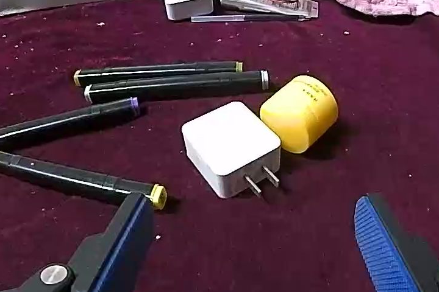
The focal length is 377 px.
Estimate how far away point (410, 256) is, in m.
0.080
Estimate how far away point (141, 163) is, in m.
0.233
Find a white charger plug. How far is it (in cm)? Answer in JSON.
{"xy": [231, 146], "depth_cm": 21.2}
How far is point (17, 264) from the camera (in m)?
0.172
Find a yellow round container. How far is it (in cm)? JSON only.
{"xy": [298, 111], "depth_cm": 21.9}
